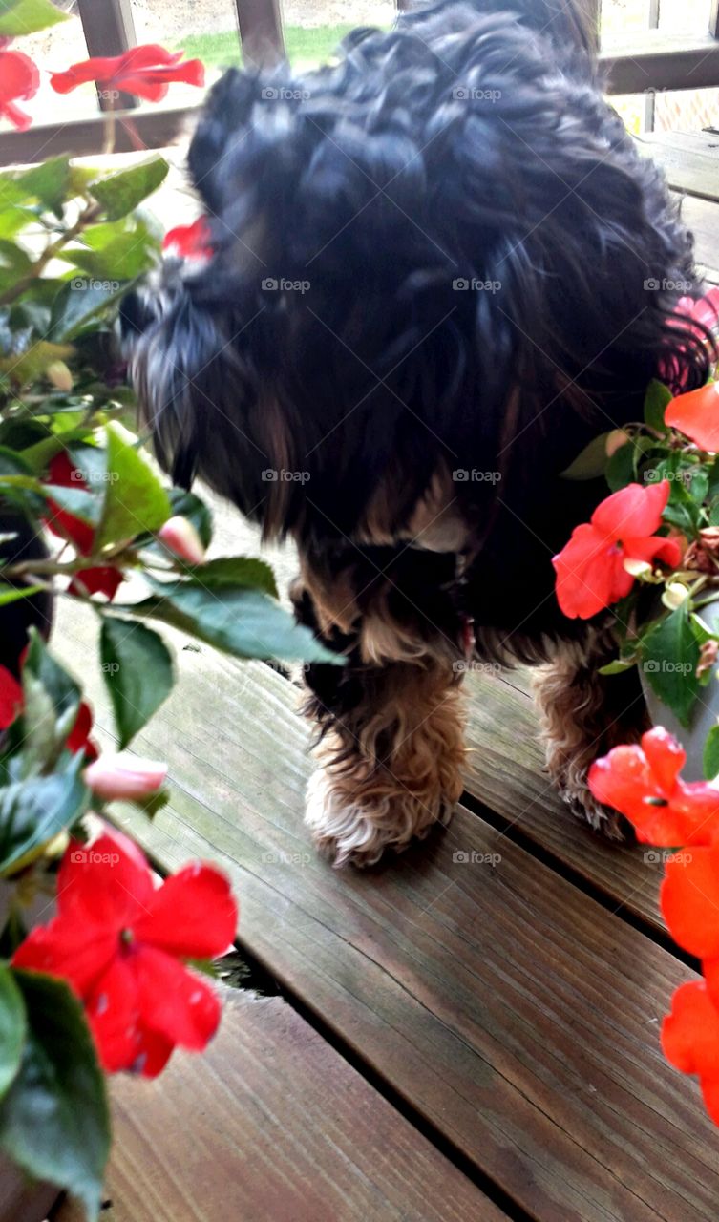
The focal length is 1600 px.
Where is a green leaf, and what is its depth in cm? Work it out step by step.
Position in the image: (232, 622)
Opposite edges: (116, 607), (343, 659)
Apparent span = √((343 - 116)² + (659 - 607)²) = 233 px
True span ≈ 5.0 cm
Depth = focal length · true span / apparent span = 1600 · 5.0 / 233 = 34.3 cm
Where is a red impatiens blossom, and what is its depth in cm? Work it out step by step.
Position in the image: (135, 950)
Opposite edges: (103, 832), (164, 1064)
Apparent span = √((164 - 103)² + (1064 - 832)²) = 240 px
True span ≈ 5.1 cm
Depth = focal length · true span / apparent span = 1600 · 5.1 / 240 = 34.0 cm
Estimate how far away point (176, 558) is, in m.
0.36
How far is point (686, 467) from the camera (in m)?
0.45
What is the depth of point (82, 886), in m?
0.34
